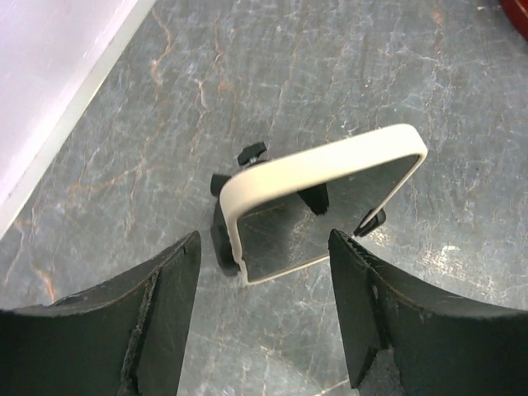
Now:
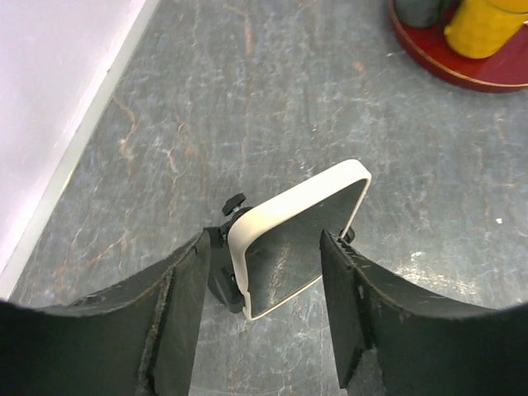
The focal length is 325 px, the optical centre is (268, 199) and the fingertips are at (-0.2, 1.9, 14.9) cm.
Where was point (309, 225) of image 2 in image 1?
[337, 192]
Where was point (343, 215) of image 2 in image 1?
[377, 189]
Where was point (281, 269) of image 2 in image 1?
[297, 233]
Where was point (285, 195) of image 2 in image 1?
[304, 159]
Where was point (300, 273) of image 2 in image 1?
[316, 241]
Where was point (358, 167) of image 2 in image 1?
[412, 136]
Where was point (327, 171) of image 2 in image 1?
[367, 135]
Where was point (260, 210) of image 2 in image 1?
[263, 173]
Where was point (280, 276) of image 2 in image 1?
[294, 240]
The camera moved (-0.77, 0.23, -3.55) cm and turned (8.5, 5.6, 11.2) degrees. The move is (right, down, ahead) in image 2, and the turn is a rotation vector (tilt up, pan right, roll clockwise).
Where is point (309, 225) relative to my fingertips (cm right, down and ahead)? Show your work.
Match in image 1: (337, 192)
Lens distortion: small
Without the rotation = (337, 192) rotated by (-8.5, -5.6, -11.2) degrees = (307, 230)
Shift in y = 230 − 225 = 5 px, too small to triangulate
Depth ≈ 15.7 cm
Right of the camera = (x − centre x) × depth / focal length = (309 − 268) × 15.7 / 325 = 2.0 cm
Down from the camera = (y − centre y) × depth / focal length = (225 − 199) × 15.7 / 325 = 1.3 cm
From the fingertips = (right, down, depth) − fingertips = (2.0, 1.3, 15.7) − (-0.2, 1.9, 14.9) = (2.2, -0.6, 0.8) cm
Is that point where the fingertips would close? maybe
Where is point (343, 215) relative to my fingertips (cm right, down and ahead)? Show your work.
Match in image 1: (377, 189)
Lens distortion: small
Without the rotation = (377, 189) rotated by (-8.5, -5.6, -11.2) degrees = (344, 219)
Shift in y = 219 − 215 = 4 px, too small to triangulate
Depth ≈ 17.6 cm
Right of the camera = (x − centre x) × depth / focal length = (343 − 268) × 17.6 / 325 = 4.1 cm
Down from the camera = (y − centre y) × depth / focal length = (215 − 199) × 17.6 / 325 = 0.9 cm
From the fingertips = (right, down, depth) − fingertips = (4.1, 0.9, 17.6) − (-0.2, 1.9, 14.9) = (4.3, -1.0, 2.7) cm
Is that point where the fingertips would close? no
